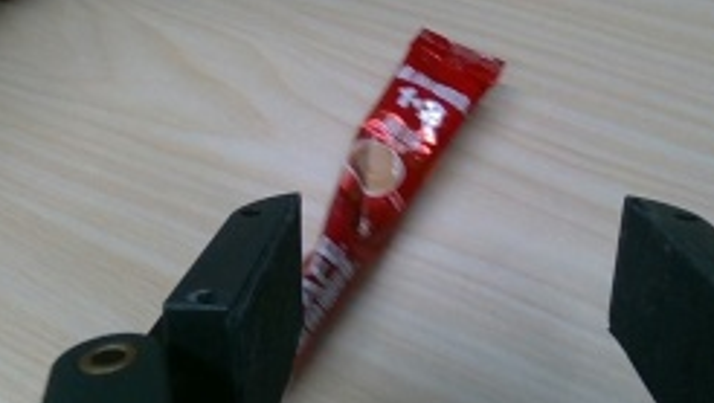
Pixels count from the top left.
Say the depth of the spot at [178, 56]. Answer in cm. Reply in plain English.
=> The range from the camera to the spot at [178, 56] is 20 cm.
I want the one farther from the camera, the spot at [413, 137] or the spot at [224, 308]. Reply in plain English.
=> Comparing the spot at [413, 137] with the spot at [224, 308], the object at greater depth is the spot at [413, 137].
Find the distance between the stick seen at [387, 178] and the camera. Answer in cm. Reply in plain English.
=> The stick seen at [387, 178] is at a depth of 16 cm.
